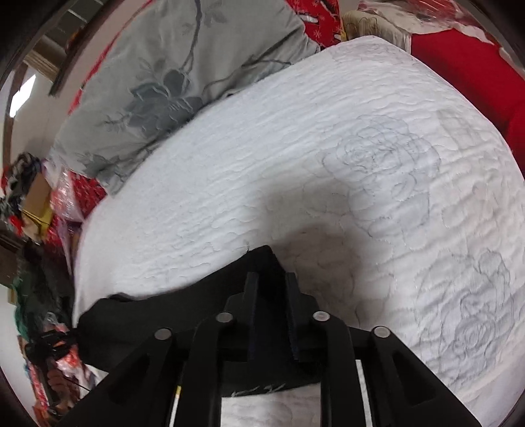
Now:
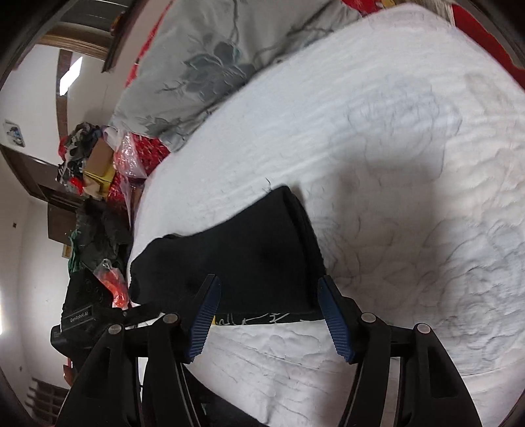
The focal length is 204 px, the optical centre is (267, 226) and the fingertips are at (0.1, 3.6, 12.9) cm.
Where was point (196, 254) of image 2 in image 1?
[159, 320]
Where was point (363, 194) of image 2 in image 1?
[352, 248]
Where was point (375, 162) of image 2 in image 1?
[361, 211]
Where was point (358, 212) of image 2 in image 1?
[350, 267]
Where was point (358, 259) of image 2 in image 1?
[357, 317]
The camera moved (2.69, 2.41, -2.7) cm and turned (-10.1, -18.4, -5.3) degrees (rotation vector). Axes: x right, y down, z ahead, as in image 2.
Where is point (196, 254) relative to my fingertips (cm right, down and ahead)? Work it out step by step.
In image 1: (159, 320)
Lens distortion: too large to triangulate
Estimated depth ≈ 25.6 cm
Right of the camera ≈ -9.5 cm
Down from the camera ≈ 3.7 cm
Offset = (right, down, depth) − fingertips = (-9.5, 3.7, 25.6) − (0.1, 3.6, 12.9) = (-9.6, 0.1, 12.7) cm
Between the fingers? no
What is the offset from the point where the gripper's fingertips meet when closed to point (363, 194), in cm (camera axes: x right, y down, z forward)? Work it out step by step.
In image 1: (352, 248)
Lens distortion: small
With the camera's turn undone = (352, 248) rotated by (10.1, 18.4, 5.3) degrees = (442, 225)
Disparity in x = 442 − 363 = 79 px
Pixels from centre = 442 − 267 = 175 px
Depth = (focal length × move right − pixels from centre × move ahead) / disparity = (204 × 2.69 − 175 × (-2.7)) / 79 = (548.76 − (-472.5)) / 79 = 1021.26 / 79 = 12.9 cm
Right of the camera ≈ 6.6 cm
Down from the camera ≈ -2.2 cm
Offset = (right, down, depth) − fingertips = (6.6, -2.2, 12.9) − (0.1, 3.6, 12.9) = (6.5, -5.8, 0.0) cm
Between the fingers? no
